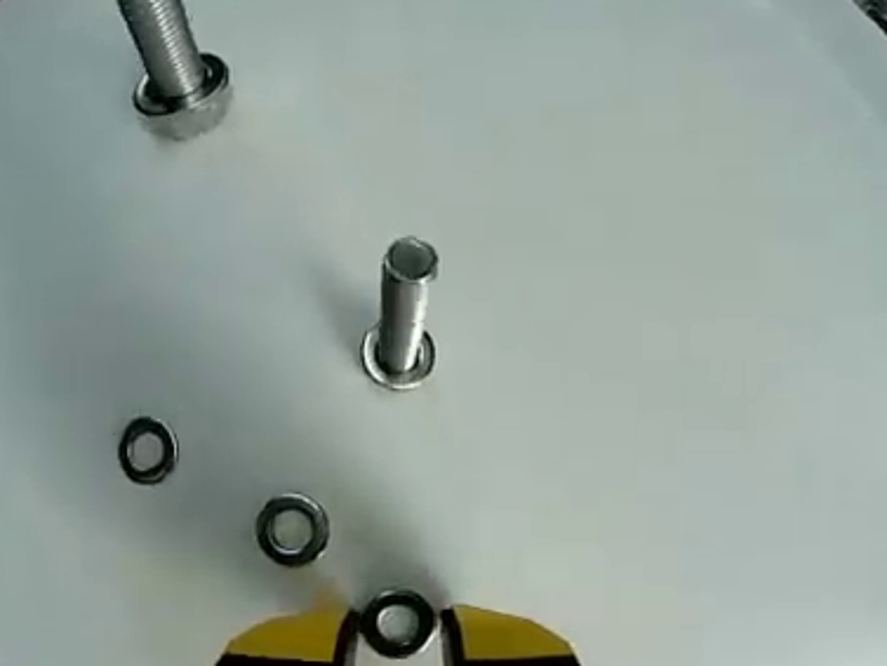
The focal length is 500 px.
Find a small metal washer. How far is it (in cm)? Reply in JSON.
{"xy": [290, 556], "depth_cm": 12.5}
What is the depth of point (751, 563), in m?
0.126
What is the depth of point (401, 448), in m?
0.133
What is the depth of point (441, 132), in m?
0.160
